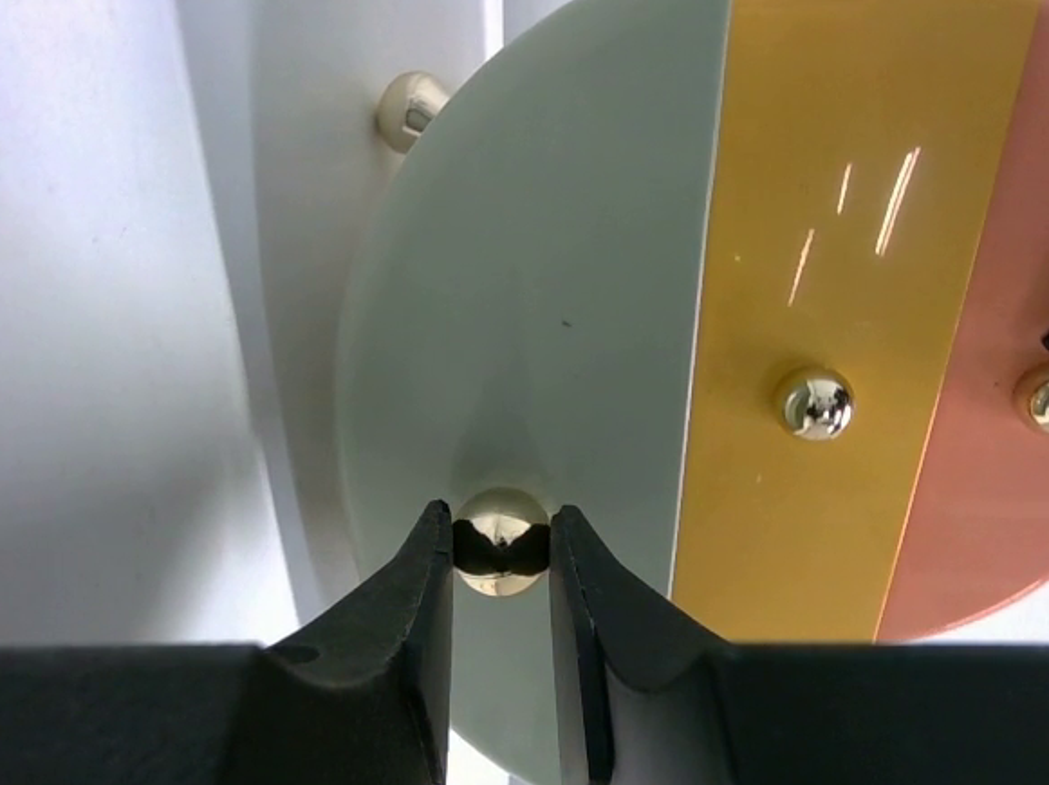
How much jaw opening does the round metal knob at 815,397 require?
2.2 centimetres

